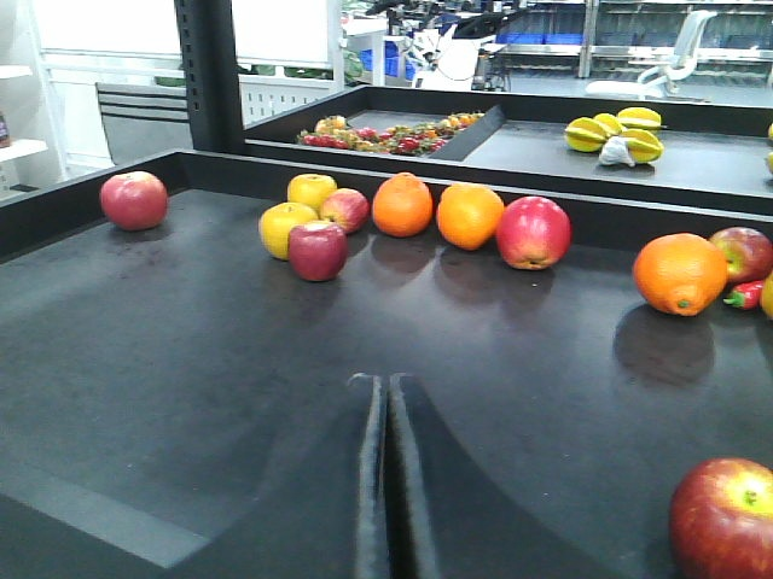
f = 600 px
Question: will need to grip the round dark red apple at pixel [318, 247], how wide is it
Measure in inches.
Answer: 3

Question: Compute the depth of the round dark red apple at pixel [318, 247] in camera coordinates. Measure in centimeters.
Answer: 75

